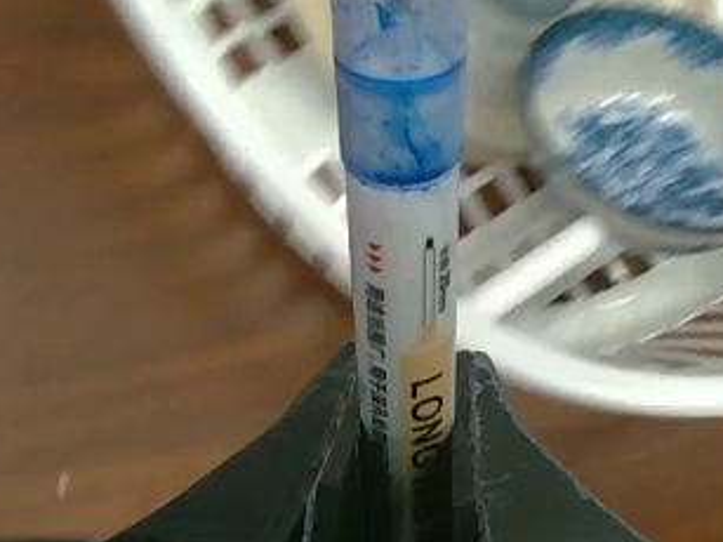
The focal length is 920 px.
Prompt: What depth does the camera see the surface at x=41, y=38 at? Round it.
Response: 40 cm

Prompt: Which is closer to the camera if you compare the surface at x=427, y=229 and the surface at x=22, y=335?
Response: the surface at x=427, y=229

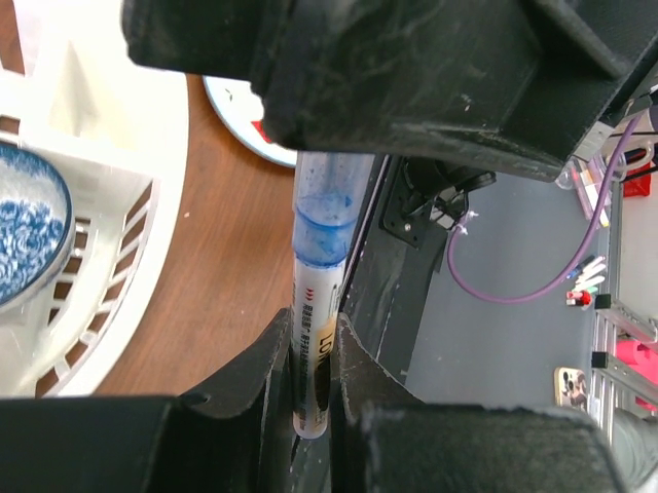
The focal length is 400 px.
Prompt: What depth does the camera see the surface at x=275, y=449 at? Round it.
Response: 8 cm

Prompt: Which is closer to the camera if you compare the surface at x=579, y=213 and the surface at x=235, y=47?
Response: the surface at x=235, y=47

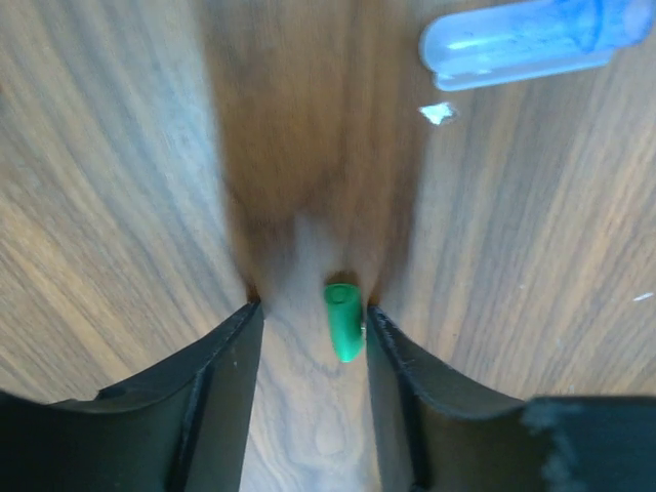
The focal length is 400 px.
Prompt: What depth does the camera see the surface at x=641, y=228 at? Round it.
Response: 12 cm

Prompt: Which is closer to the camera if you compare the surface at x=192, y=168 and the surface at x=308, y=424?
Response: the surface at x=192, y=168

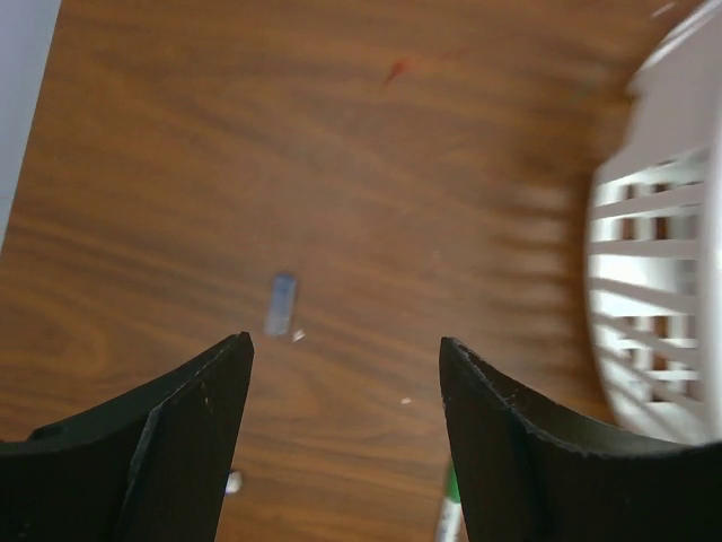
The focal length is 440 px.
Prompt: What depth does the camera see the surface at x=276, y=40 at? Round it.
Response: 30 cm

